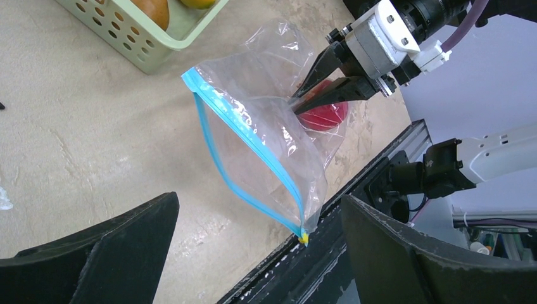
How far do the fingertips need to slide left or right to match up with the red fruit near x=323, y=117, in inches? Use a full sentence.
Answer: Lining my fingers up with the red fruit near x=323, y=117 takes a sideways move of 2.9 in to the right.
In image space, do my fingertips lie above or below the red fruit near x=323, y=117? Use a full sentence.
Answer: The fingertips appear below the red fruit near x=323, y=117 in the picture.
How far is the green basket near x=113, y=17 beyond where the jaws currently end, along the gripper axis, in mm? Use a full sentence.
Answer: The fingertips would draw even with the green basket near x=113, y=17 after a forward move of 152 mm.
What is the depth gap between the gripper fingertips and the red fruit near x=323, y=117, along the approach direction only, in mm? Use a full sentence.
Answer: Looking down the gripper's axis, the fingertips are behind the red fruit near x=323, y=117 by 193 mm.
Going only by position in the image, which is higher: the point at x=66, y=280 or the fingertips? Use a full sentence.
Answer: In the image, the fingertips appear higher than the point at x=66, y=280.
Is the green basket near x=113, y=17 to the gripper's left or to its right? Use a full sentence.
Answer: Measured against the claw, the green basket near x=113, y=17 lies left.
